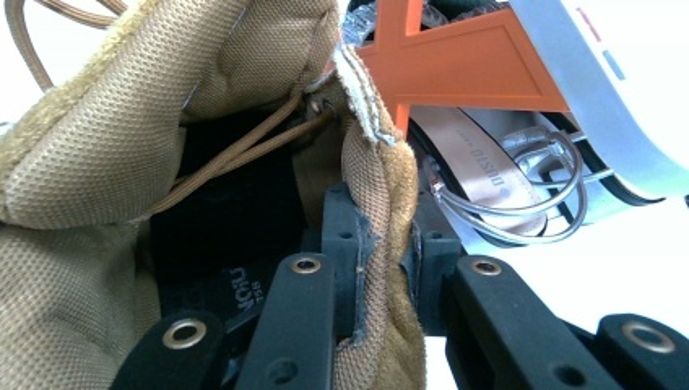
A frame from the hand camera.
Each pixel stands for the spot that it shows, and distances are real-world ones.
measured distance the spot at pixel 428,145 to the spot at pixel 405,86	58 mm
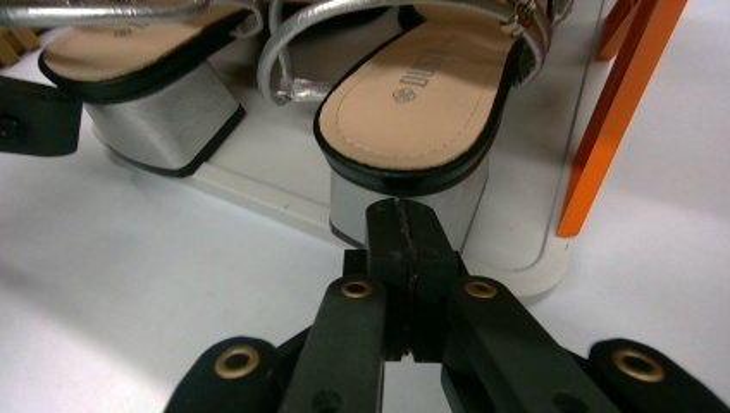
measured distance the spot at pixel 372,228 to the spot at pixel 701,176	163 mm
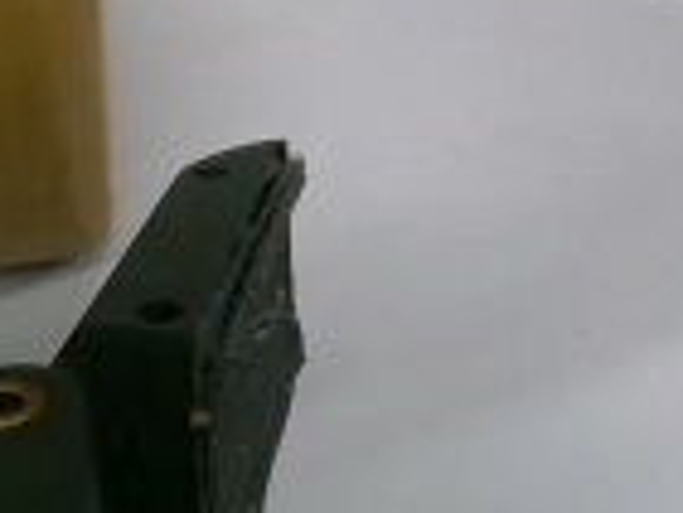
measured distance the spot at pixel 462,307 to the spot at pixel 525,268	15 mm
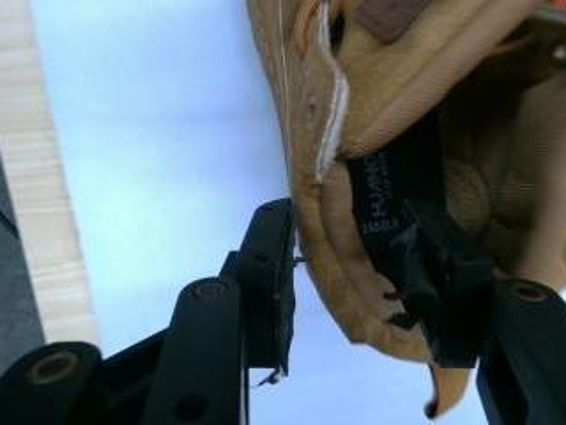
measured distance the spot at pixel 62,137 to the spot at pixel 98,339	137 mm
